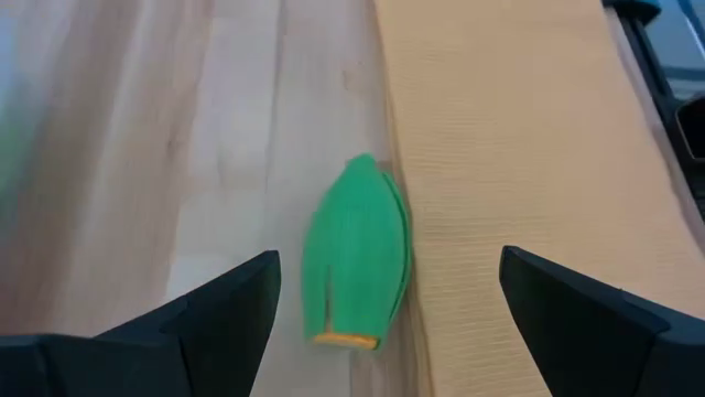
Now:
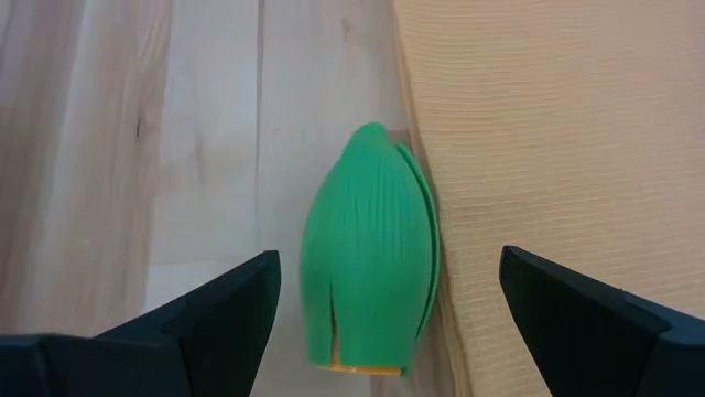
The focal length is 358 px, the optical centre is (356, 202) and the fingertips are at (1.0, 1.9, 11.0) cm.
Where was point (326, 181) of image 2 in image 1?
[327, 196]
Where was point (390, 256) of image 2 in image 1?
[374, 254]
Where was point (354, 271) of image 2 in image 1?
[345, 265]
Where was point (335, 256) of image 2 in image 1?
[332, 252]
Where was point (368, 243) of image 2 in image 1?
[358, 244]
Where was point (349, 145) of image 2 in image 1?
[346, 169]
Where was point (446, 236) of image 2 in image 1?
[417, 247]
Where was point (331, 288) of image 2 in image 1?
[326, 275]
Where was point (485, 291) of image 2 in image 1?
[447, 293]
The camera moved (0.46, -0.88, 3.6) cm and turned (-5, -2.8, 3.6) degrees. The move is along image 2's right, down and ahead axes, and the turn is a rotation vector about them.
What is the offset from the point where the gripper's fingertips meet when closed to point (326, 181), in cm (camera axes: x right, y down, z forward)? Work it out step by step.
Match in image 1: (327, 196)
Lens distortion: small
Corrected for the turn = (327, 196) rotated by (5, 2.8, -3.6) degrees = (343, 166)
Shift in x = 343 - 326 = 17 px
Pixels from centre = 343 - 356 = -13 px
Depth = (focal length * move right - pixels from centre * move ahead) / shift = (358 * 0.46 - (-13) * 3.6) / 17 = (164.68 - (-46.8)) / 17 = 211.48 / 17 = 12.4 cm
Right of the camera = (x - centre x) * depth / focal length = (326 - 356) * 12.4 / 358 = -1.0 cm
Down from the camera = (y - centre y) * depth / focal length = (181 - 202) * 12.4 / 358 = -0.7 cm
From the fingertips = (right, down, depth) - fingertips = (-1.0, -0.7, 12.4) - (1.0, 1.9, 11.0) = (-2.0, -2.6, 1.4) cm
Between the fingers? no
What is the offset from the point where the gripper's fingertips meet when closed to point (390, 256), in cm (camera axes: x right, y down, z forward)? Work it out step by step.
Match in image 1: (374, 254)
Lens distortion: small
Corrected for the turn = (374, 254) rotated by (5, 2.8, -3.6) degrees = (394, 221)
Shift in y = 221 - 256 = -35 px
Pixels from centre = 221 - 202 = 19 px
Depth = (focal length * move down - pixels from centre * move ahead) / shift = (358 * (-0.88) - 19 * 3.6) / (-35) = (-315.04 - 68.4) / (-35) = -383.44 / (-35) = 11.0 cm
Right of the camera = (x - centre x) * depth / focal length = (390 - 356) * 11.0 / 358 = 1.0 cm
Down from the camera = (y - centre y) * depth / focal length = (256 - 202) * 11.0 / 358 = 1.7 cm
From the fingertips = (right, down, depth) - fingertips = (1.0, 1.7, 11.0) - (1.0, 1.9, 11.0) = (0.0, -0.2, 0.0) cm
Between the fingers? yes
